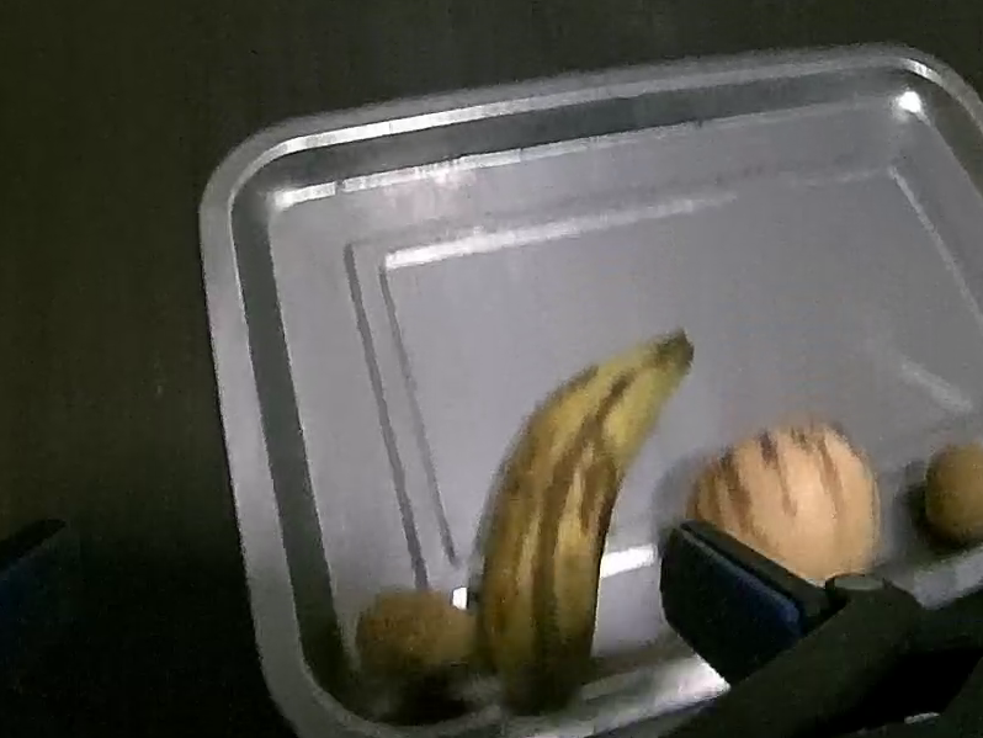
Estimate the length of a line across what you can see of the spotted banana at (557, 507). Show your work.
Physical span ≈ 3.2 cm
Edges: (494, 486), (610, 525)
Span in pixels = √((610 − 494)² + (525 − 486)²) = 122 px
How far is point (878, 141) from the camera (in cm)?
31.7
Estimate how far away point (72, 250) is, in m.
0.313
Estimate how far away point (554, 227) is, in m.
0.302
